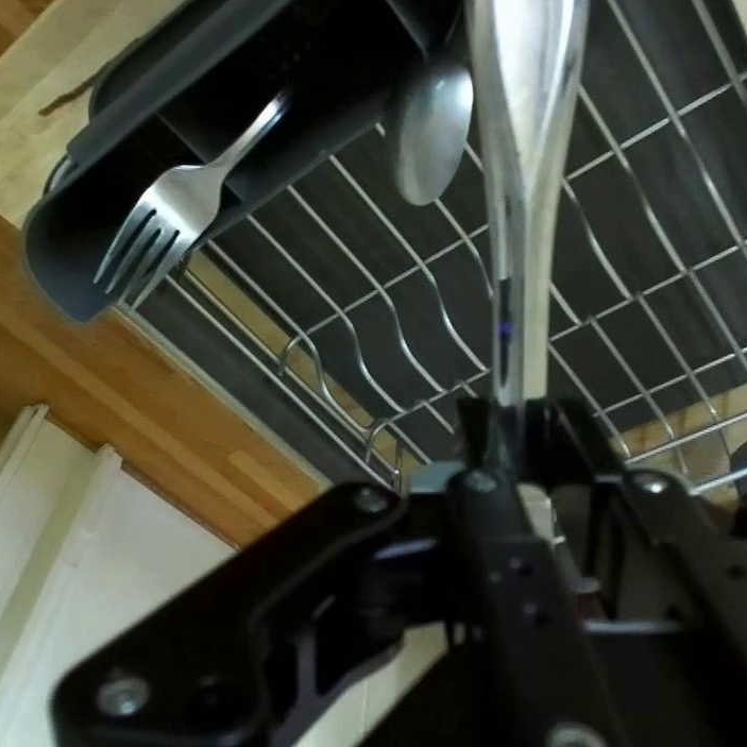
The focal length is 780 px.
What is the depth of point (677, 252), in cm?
43.3
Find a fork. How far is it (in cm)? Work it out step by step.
Position in the image: (169, 219)
Endpoints: (169, 169), (218, 208)
Size in pixels = sqrt((218 - 169)^2 + (208 - 169)^2) = 63 px
True size ≈ 2.4 cm
Distance = focal length * true size / size in pixels = 780 * 2.4 / 63 = 29.7 cm
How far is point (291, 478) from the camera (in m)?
2.038
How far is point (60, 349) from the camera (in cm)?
183.4
